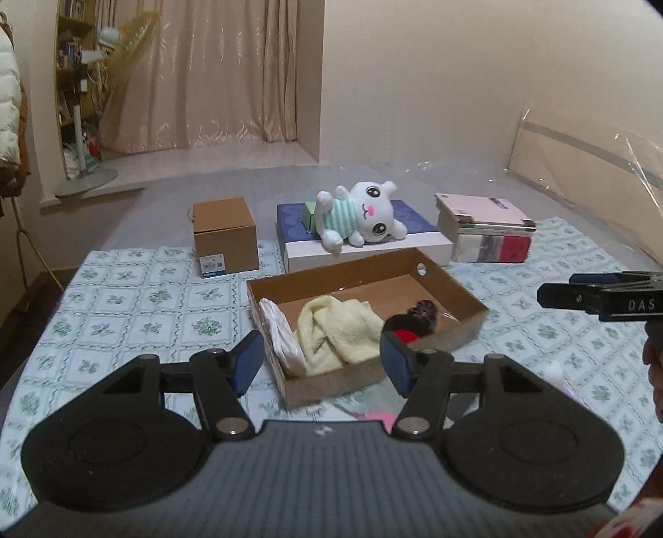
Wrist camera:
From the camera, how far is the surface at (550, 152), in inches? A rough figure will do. 51 in
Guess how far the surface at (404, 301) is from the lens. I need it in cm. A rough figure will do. 55 cm
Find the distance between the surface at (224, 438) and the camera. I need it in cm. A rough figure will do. 6 cm
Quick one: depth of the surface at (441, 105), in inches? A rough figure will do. 53 in
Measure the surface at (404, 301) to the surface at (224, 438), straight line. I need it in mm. 522 mm
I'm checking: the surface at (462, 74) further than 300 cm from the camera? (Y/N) N
